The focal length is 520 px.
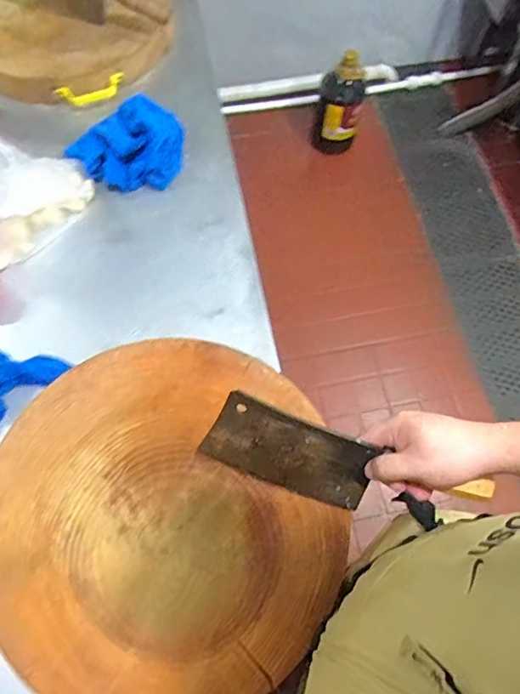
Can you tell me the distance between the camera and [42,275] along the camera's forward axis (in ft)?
2.524

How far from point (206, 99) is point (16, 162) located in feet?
1.223

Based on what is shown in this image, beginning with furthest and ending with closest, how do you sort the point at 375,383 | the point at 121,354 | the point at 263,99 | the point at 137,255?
the point at 263,99 → the point at 375,383 → the point at 137,255 → the point at 121,354

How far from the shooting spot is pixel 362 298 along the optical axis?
1877 millimetres

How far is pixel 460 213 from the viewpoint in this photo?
1907 mm

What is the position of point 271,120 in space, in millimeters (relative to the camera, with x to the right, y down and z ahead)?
(40, -787, 1800)

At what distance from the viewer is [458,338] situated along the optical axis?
1.774m

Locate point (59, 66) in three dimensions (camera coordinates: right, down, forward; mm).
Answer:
(-321, -450, 832)

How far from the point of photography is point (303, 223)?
187.9 centimetres

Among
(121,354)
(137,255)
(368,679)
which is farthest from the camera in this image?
(137,255)

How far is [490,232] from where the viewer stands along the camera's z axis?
1898 mm

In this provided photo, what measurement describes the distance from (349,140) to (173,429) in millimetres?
1529

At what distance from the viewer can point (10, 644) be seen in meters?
0.499

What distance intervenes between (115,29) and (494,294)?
148.3cm

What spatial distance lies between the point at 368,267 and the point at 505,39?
952 mm

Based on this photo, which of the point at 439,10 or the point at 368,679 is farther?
the point at 439,10

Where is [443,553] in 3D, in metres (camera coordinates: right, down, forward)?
(0.125, 0.141, 0.355)

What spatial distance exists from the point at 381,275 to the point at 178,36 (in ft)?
3.741

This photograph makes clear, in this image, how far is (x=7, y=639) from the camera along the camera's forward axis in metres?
0.501

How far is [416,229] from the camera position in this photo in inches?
71.02

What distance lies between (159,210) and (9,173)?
219 mm

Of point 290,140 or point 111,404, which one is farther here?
point 290,140

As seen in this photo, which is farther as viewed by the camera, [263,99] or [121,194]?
[263,99]
